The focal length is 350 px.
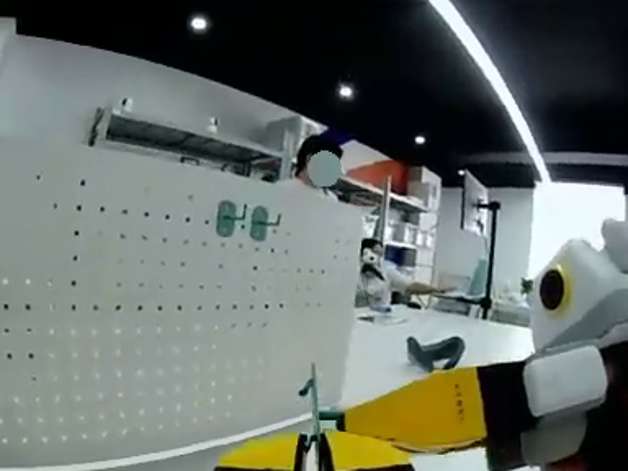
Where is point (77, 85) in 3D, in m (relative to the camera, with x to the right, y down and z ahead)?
(-1.853, -1.251, 2.099)

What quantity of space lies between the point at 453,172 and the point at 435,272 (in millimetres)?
1835

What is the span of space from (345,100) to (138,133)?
2584 mm

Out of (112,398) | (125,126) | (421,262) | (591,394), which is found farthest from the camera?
(421,262)

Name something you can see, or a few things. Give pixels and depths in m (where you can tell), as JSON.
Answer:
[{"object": "thin green wire hook", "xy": [313, 406]}, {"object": "white pegboard panel", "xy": [103, 309], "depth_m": 0.312}]

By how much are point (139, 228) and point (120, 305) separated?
8.6 cm

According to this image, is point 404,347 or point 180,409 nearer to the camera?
point 180,409

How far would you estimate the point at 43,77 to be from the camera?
187.5 centimetres

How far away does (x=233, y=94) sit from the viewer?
319.1 cm

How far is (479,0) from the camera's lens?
1.975 m

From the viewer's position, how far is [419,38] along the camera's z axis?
264.2cm

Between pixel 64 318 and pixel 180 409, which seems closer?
pixel 64 318

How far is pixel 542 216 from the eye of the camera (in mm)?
4835

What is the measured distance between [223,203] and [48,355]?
272mm

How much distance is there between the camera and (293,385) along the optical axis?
0.510 meters

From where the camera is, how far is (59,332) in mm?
275

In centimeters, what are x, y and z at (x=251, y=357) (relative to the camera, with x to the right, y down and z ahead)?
(-8.7, 16.7, 45.1)

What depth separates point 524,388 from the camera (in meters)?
0.094
